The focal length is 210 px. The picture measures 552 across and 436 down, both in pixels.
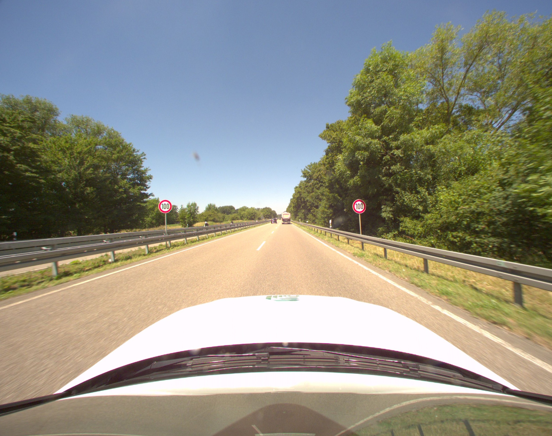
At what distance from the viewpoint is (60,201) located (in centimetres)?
2447

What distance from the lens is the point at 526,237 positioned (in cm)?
507

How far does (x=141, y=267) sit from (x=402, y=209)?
38.3 feet

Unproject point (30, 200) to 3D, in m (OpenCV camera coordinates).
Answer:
(-22.70, -1.50, 18.79)

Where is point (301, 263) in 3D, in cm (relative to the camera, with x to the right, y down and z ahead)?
(73, 155, 693)

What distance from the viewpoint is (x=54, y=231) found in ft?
71.3

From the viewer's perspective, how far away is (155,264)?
710 centimetres

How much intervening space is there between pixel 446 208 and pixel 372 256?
2.78 m

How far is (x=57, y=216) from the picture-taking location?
2195 centimetres

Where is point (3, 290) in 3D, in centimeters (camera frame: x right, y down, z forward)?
(-614, 161, 459)

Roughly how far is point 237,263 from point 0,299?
502cm

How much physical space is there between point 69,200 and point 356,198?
29.8 metres

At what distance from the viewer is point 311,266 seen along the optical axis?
6513 mm

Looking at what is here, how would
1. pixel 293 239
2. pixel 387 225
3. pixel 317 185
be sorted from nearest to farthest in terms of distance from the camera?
pixel 387 225
pixel 293 239
pixel 317 185

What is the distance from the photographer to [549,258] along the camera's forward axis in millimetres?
4659

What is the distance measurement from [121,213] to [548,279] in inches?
1380

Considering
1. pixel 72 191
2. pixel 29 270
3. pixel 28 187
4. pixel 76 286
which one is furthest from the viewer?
pixel 72 191

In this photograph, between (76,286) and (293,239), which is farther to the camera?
(293,239)

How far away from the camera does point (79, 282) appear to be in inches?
201

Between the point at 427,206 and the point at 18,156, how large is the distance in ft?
97.9

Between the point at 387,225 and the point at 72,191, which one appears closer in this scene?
the point at 387,225

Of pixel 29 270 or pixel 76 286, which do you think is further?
pixel 29 270

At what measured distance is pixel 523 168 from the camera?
178 inches
